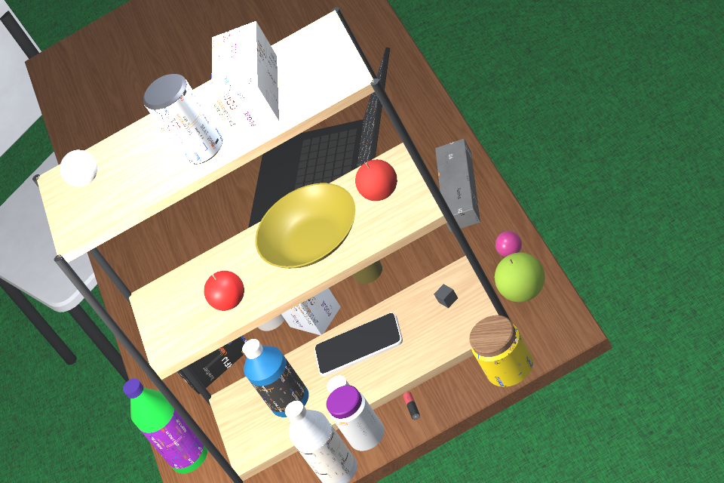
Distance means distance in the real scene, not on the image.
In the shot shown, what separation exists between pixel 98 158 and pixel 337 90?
0.380 m

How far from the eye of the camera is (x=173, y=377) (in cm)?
306.1

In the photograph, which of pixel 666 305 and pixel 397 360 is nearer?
pixel 397 360

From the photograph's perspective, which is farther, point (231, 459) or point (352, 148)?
point (352, 148)

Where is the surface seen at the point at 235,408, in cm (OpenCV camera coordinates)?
(-21.1, 27.9, 293.2)

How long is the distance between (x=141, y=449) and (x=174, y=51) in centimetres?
93.0

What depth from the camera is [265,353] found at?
280.1 centimetres

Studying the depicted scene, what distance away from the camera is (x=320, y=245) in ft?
8.771

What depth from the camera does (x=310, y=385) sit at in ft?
9.511

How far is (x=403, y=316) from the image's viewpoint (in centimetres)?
291.6

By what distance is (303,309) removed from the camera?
9.632 ft

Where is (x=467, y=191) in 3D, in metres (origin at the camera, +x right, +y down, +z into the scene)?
(0.182, -0.086, 3.016)

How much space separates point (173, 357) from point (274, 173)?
0.718 m

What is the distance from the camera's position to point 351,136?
3.270 meters

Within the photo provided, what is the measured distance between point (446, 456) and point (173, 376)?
0.791m

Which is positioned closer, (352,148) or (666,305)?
(352,148)

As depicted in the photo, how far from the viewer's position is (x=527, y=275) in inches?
110.26
